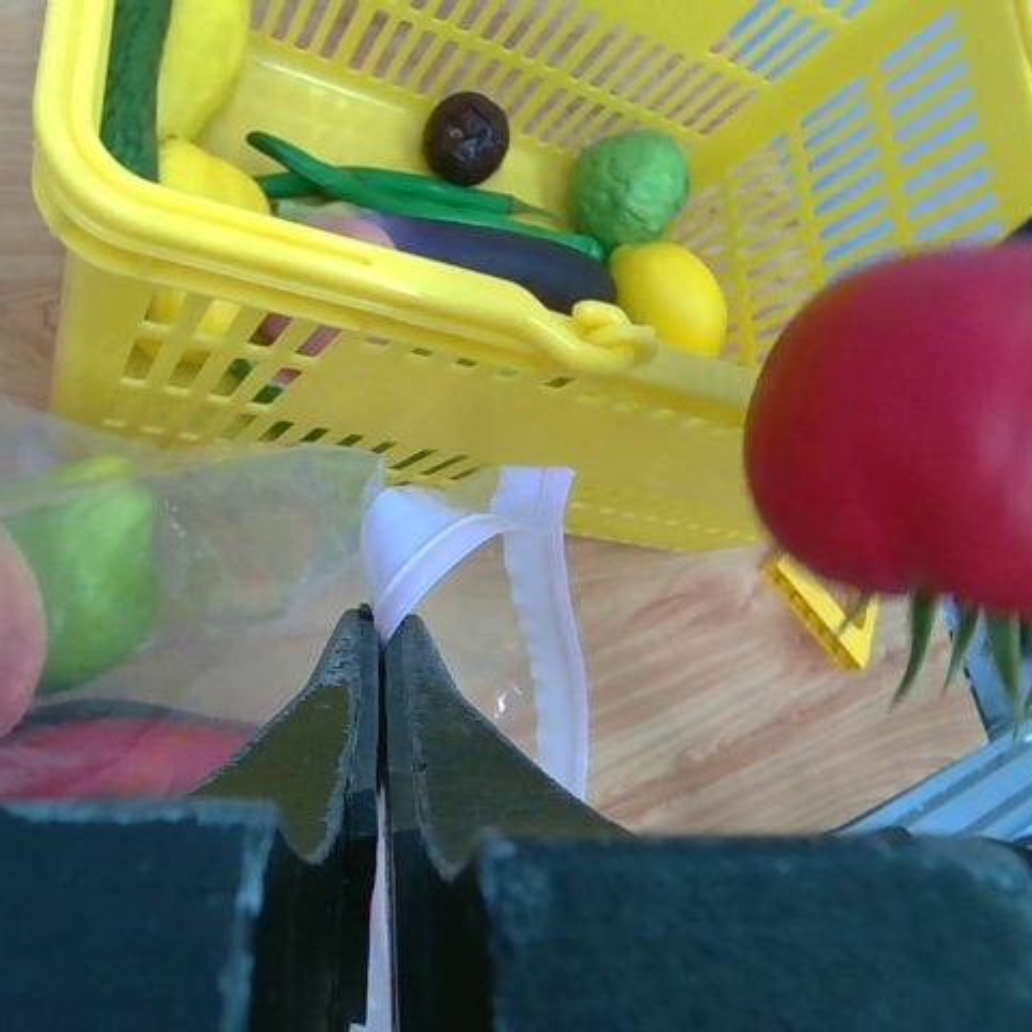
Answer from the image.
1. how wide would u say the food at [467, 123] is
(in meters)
Just about 0.049 m.
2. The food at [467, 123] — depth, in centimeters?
52.3 cm or so.
